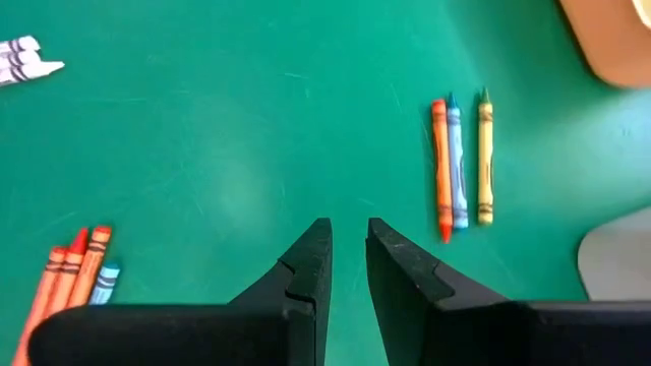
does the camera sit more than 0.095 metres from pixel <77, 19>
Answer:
Yes
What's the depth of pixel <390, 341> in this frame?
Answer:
0.084 metres
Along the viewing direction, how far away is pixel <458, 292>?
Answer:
0.063 metres
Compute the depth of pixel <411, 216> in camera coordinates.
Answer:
0.213 metres
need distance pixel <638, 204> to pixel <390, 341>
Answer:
0.244 metres
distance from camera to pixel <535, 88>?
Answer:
0.229 metres
